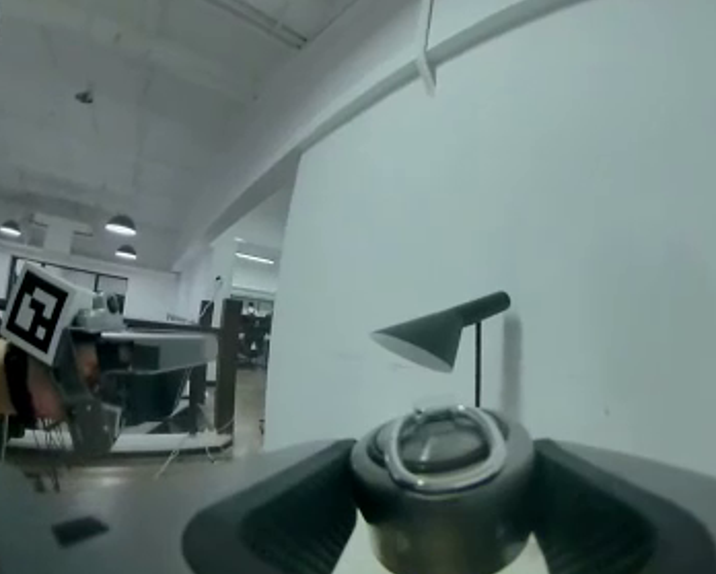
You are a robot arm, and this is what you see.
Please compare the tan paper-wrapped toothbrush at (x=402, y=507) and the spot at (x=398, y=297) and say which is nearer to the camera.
This photo doesn't show any tan paper-wrapped toothbrush.
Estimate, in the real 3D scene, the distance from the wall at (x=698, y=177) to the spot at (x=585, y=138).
Around 25.7 centimetres.
